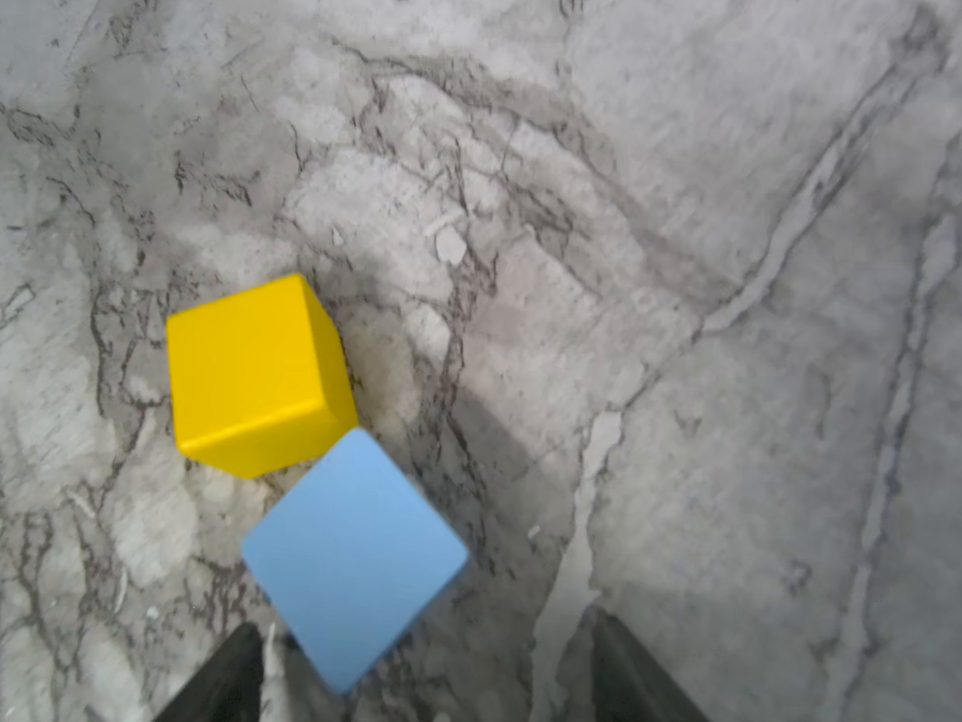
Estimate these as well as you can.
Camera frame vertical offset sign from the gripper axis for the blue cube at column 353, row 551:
up
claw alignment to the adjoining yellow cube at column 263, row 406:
left by 3.3 centimeters, up by 4.2 centimeters
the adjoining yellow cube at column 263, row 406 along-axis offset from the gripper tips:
1.9 centimeters
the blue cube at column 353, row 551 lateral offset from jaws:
left by 1.4 centimeters
